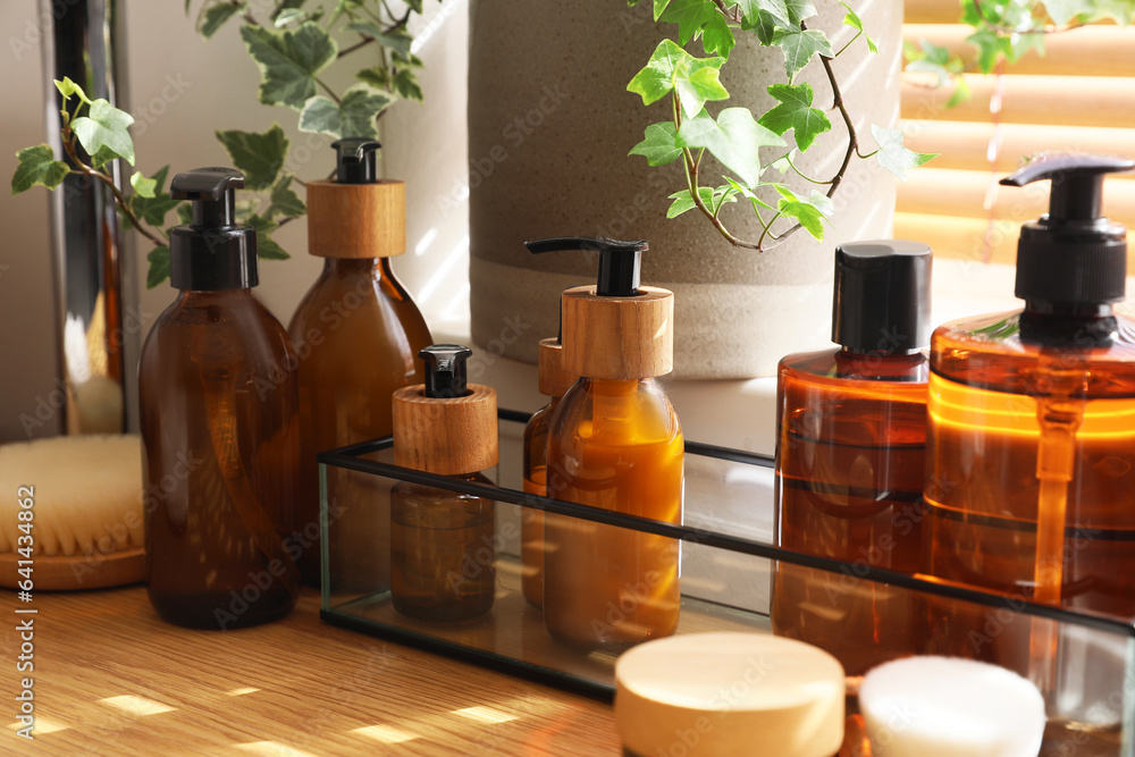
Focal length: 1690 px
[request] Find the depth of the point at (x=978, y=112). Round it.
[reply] The point at (x=978, y=112) lies at roughly 0.79 m from the camera.
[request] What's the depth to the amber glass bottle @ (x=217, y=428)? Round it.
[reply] The distance from the camera to the amber glass bottle @ (x=217, y=428) comes out to 0.72 m.
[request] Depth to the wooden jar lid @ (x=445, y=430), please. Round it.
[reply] The wooden jar lid @ (x=445, y=430) appears at a camera distance of 0.69 m.
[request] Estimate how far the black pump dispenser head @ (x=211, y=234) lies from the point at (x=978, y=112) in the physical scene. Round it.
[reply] The distance from the point at (x=978, y=112) to the black pump dispenser head @ (x=211, y=234) is 0.36 m.
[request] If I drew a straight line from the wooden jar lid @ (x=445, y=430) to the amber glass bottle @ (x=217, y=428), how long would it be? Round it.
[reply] The real-world distance between the wooden jar lid @ (x=445, y=430) and the amber glass bottle @ (x=217, y=428) is approximately 0.10 m.
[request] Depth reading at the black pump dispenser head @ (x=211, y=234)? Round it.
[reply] The black pump dispenser head @ (x=211, y=234) is at a depth of 0.69 m.
